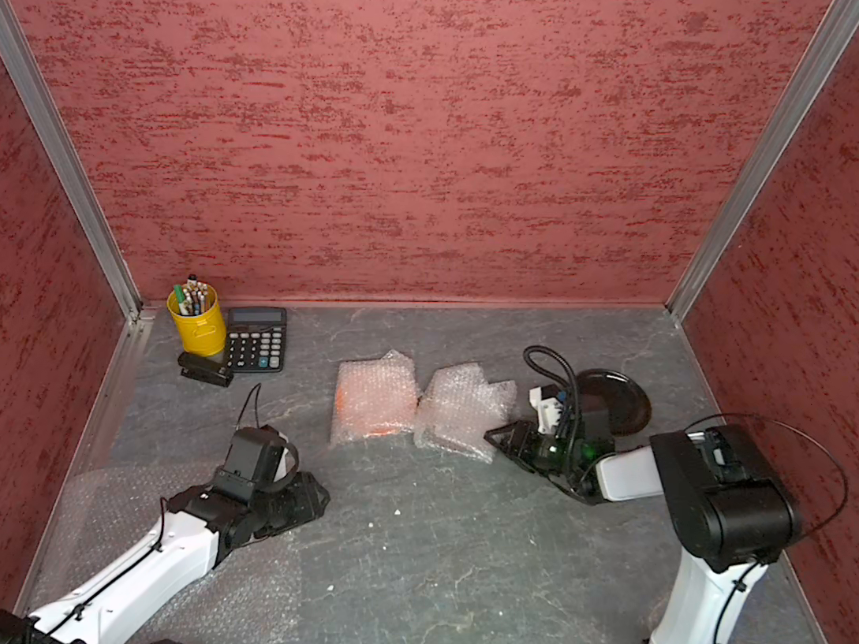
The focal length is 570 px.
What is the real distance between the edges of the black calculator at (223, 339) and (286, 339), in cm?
12.6
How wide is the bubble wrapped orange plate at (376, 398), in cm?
15.1
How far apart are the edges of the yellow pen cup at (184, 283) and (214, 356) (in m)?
0.18
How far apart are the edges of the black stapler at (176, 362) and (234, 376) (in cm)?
11.9
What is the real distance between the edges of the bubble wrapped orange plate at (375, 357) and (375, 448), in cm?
17.3
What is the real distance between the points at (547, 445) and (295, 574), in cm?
43.9
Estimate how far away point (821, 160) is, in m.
0.88
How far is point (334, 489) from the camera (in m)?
0.96
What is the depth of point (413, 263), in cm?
117.5
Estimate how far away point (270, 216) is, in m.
1.09
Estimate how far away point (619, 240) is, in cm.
113.7
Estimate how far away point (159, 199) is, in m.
1.07
